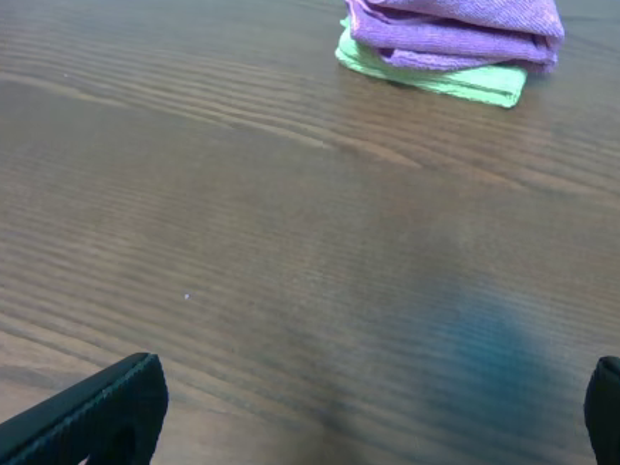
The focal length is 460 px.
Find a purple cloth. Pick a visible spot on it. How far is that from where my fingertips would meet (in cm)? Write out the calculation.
Where the fingertips would meet: at (366, 379), depth ~ 9.5 cm
Purple cloth: at (448, 14), depth ~ 30.6 cm
Ahead = object depth - fingertip depth = 30.6 - 9.5 = 21.1 cm
Right of the fingertips ~ 5.2 cm
Down from the fingertips ~ -16.7 cm
Straight-line distance = sqrt(ahead**2 + right**2 + down**2) = sqrt(21.1**2 + 5.2**2 + (-16.7)**2) = 27.4 cm
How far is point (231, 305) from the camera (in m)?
0.238
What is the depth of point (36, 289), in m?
0.236
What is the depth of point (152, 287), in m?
0.241
